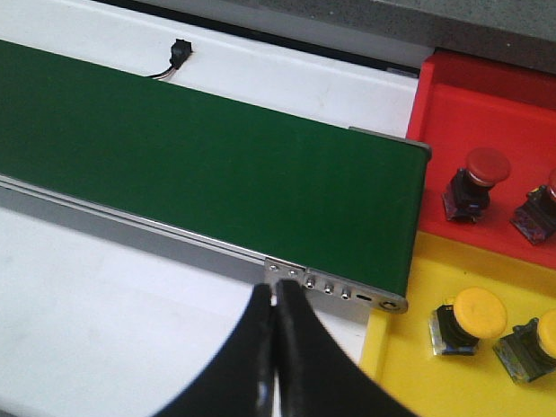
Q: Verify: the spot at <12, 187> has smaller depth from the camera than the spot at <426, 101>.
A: yes
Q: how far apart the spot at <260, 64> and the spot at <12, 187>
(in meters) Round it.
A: They're about 0.32 m apart.
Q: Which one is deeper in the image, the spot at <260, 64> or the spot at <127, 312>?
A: Probably the spot at <260, 64>.
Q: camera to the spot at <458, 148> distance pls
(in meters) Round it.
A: The spot at <458, 148> sits about 0.49 m away.
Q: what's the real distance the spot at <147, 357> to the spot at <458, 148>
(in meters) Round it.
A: Approximately 0.38 m.
